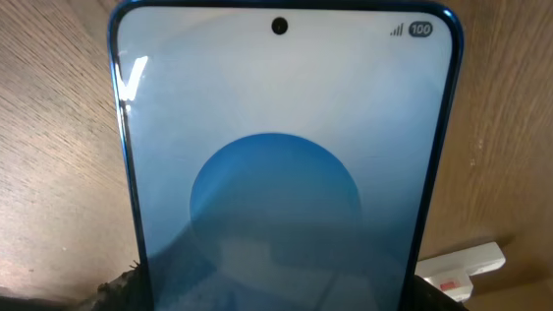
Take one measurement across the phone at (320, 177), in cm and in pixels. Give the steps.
Physical size ≈ 6.9 cm
Edges: (128, 177), (434, 177)
Apparent size = 434 - 128 = 306 px
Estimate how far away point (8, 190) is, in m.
0.202
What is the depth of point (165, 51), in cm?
6.1
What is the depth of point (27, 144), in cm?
17.3
